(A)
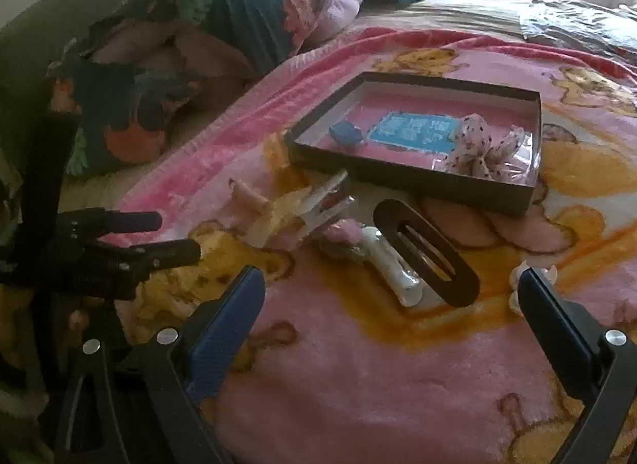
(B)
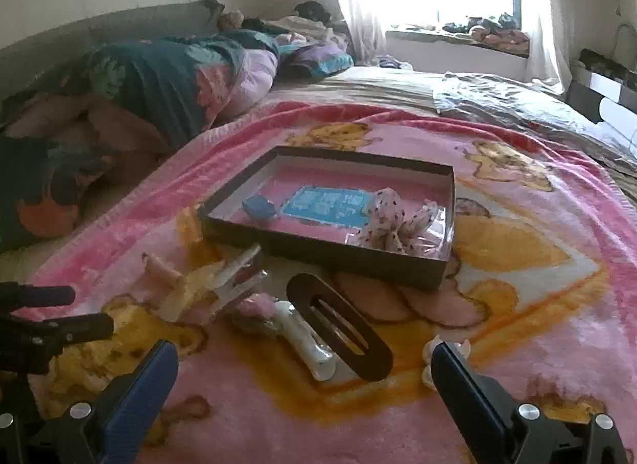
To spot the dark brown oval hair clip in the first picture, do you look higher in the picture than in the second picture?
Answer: Yes
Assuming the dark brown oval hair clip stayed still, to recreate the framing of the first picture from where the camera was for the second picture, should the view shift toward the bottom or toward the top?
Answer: Toward the bottom
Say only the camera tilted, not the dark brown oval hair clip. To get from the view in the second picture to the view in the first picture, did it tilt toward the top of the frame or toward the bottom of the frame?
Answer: Toward the bottom of the frame
